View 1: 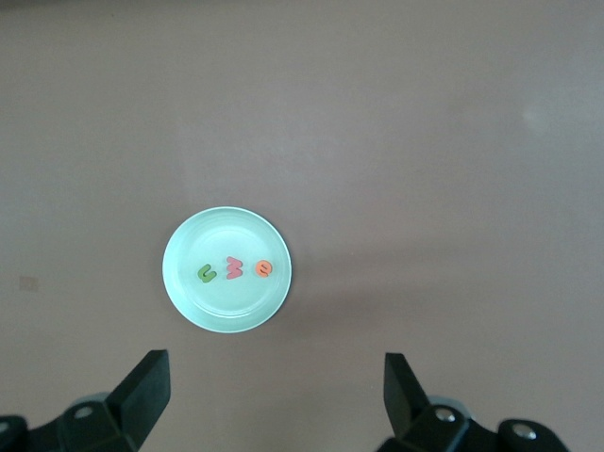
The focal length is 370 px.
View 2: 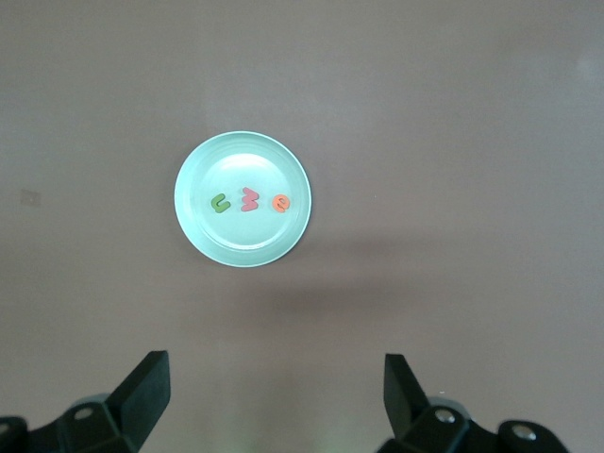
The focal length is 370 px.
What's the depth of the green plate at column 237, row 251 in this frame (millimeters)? approximately 554 mm
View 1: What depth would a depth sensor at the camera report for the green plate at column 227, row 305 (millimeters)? approximately 585 mm
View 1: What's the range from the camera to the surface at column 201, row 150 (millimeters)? approximately 573 mm
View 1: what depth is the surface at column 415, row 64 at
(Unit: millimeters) approximately 563 mm
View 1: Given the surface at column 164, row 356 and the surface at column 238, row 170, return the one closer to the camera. the surface at column 164, row 356
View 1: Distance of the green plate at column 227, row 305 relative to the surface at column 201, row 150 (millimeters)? approximately 249 mm
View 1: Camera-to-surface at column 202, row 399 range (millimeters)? approximately 606 mm
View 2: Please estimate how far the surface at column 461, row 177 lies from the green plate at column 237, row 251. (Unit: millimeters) approximately 356 mm
